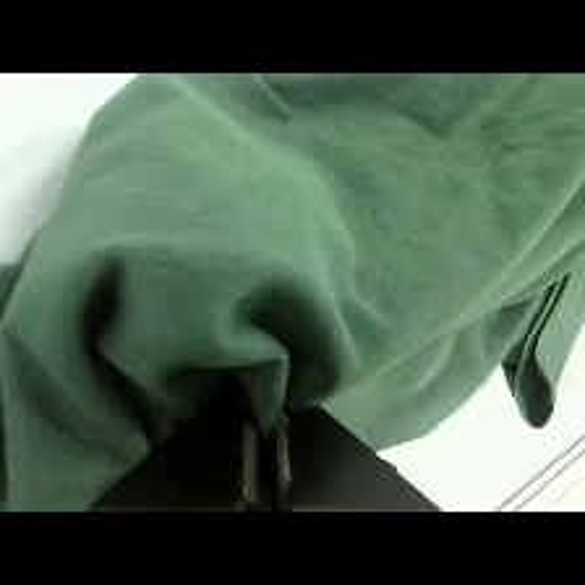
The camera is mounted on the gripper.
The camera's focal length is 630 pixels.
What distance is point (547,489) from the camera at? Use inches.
16.7 inches.
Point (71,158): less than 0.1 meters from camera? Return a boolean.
False
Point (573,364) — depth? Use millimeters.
399 millimeters.
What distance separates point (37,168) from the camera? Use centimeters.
17.3 centimeters.
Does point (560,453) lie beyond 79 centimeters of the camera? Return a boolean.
False
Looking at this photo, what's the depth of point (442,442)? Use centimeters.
33.5 centimeters.
